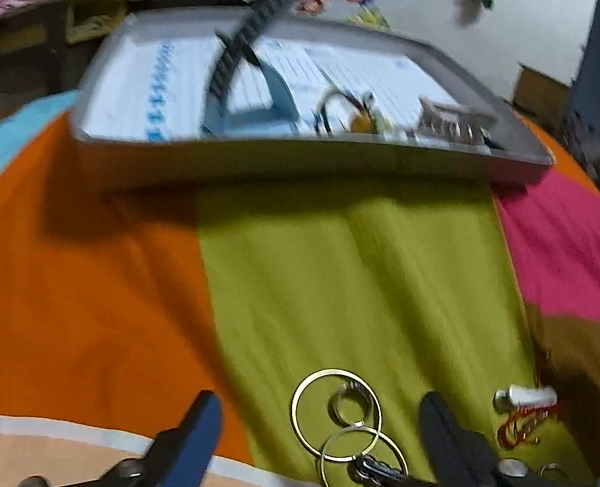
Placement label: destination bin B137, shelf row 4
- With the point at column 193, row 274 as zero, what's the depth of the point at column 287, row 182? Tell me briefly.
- The point at column 287, row 182 sits 36 mm further back.
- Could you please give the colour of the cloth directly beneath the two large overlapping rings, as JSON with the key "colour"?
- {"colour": "olive green"}
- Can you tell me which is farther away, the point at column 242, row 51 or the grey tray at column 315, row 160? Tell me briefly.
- The grey tray, I'd say.
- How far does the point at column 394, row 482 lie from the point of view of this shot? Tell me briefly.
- Depth: 127 mm.
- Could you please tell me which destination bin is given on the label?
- Bin B137
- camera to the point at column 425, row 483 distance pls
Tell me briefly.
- About 127 mm from the camera.
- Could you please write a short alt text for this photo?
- A shallow tray of small accessories sits on a colourful cloth, with hoop-shaped rings lying in front of it.
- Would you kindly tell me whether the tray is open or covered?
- Open, with no cover
